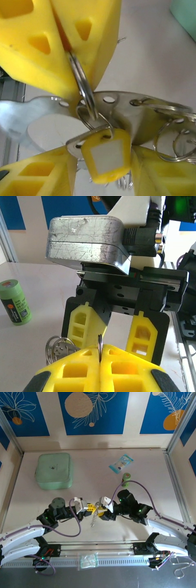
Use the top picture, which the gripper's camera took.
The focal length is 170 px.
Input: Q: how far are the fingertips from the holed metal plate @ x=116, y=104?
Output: Roughly 0.035 metres.
